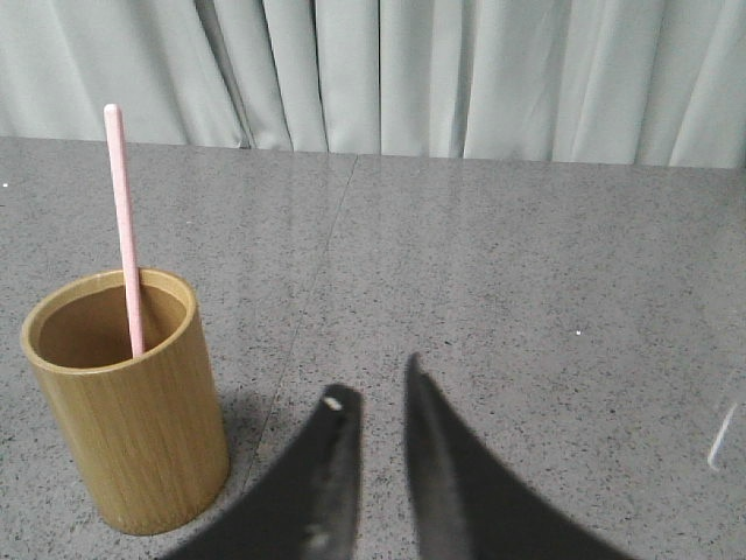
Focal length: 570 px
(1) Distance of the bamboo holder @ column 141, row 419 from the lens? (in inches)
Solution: 11.0
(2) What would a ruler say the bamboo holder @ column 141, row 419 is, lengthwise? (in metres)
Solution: 0.148
